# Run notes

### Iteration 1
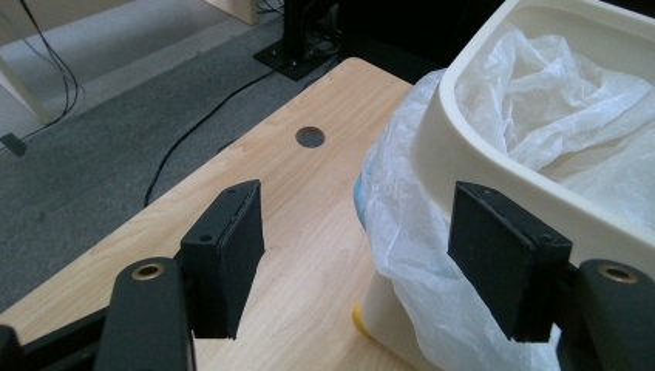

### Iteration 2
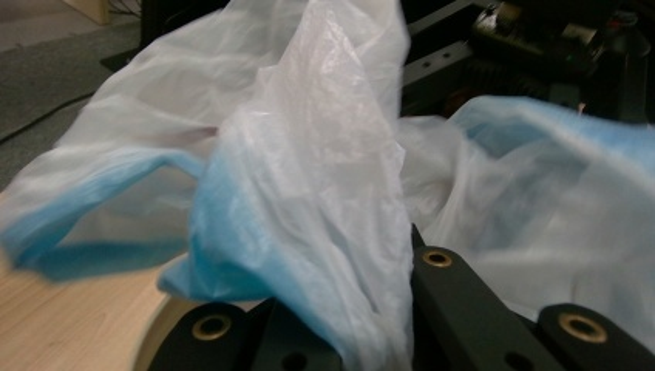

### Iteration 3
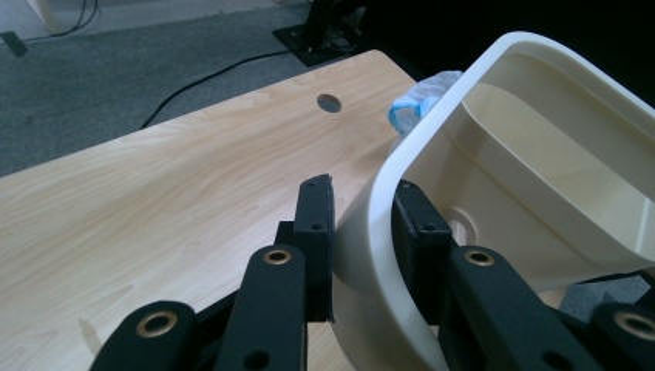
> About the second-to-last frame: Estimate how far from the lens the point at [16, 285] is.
32.9 centimetres
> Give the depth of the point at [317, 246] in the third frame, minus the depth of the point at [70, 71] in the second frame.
-130.5 centimetres
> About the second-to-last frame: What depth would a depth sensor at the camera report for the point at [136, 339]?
33.8 centimetres
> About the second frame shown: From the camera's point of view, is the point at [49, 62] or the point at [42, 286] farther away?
the point at [49, 62]
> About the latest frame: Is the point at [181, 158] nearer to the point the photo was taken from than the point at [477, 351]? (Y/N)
N
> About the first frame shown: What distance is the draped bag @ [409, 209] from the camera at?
14.0 centimetres
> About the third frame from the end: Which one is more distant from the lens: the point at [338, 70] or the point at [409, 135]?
the point at [338, 70]
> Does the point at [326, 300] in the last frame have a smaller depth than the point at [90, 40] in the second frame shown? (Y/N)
Y
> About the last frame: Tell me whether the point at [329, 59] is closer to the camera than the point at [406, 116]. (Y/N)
N
